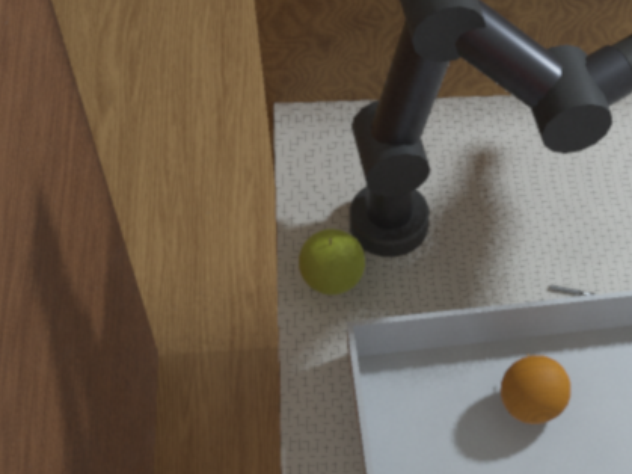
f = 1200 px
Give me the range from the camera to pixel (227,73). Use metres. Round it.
2.7 m.
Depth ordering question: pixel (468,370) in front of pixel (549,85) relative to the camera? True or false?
False.
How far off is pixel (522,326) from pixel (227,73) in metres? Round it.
1.4 m.
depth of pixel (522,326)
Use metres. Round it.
1.4 m.
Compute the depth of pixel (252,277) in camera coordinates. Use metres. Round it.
2.4 m.
